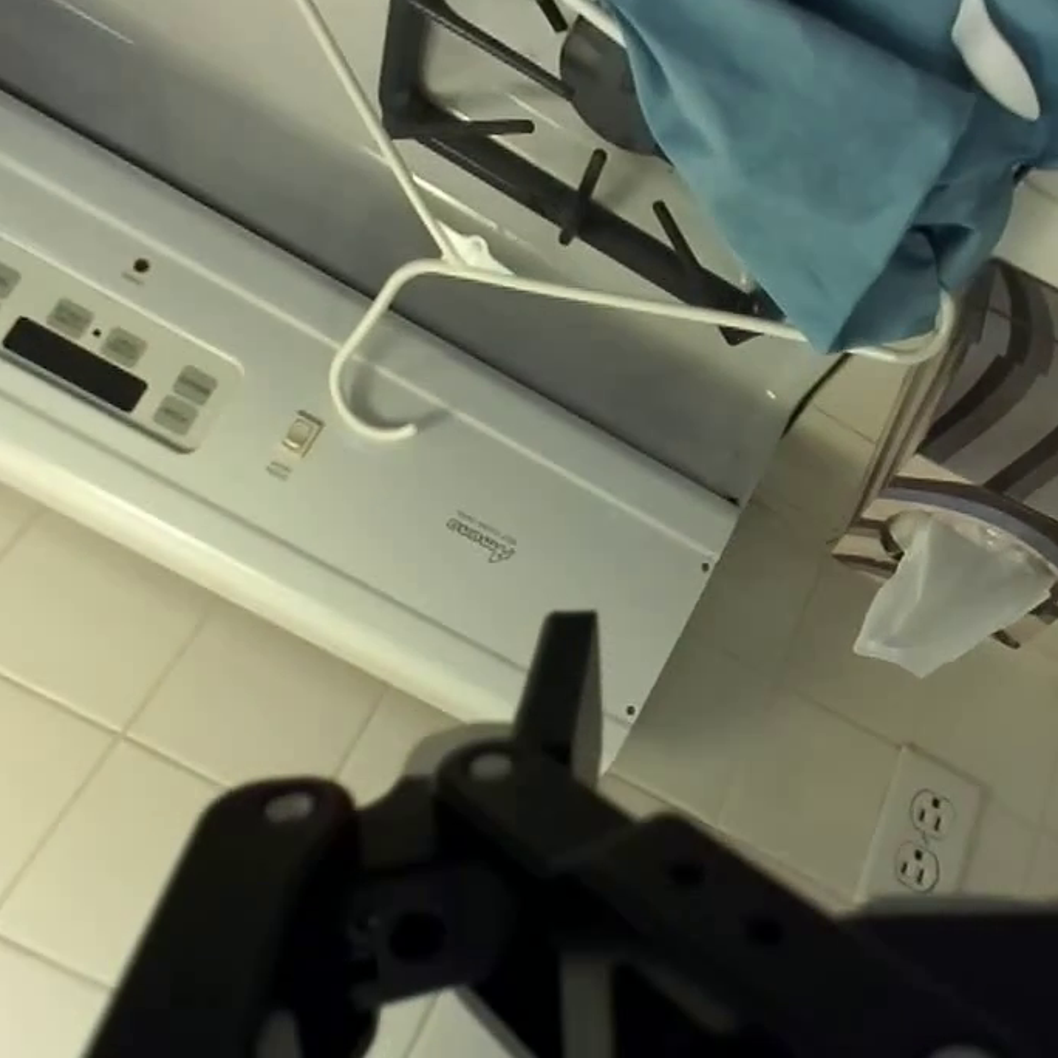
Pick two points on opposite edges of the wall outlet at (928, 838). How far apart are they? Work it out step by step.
Real span ~ 6.8 cm
Endpoints: (879, 822), (970, 852)
Span in the image = sqrt((970 - 879)**2 + (852 - 822)**2) = 96 px
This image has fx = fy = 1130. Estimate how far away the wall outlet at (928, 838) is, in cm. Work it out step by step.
Depth = focal length * real span / span in the image = 1130 * 6.8 / 96 = 80.0 cm
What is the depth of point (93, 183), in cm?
60.0
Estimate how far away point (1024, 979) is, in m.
0.085
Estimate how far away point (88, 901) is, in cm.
58.9
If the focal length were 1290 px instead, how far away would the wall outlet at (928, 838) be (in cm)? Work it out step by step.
Depth = focal length * real span / span in the image = 1290 * 6.8 / 96 = 91.4 cm
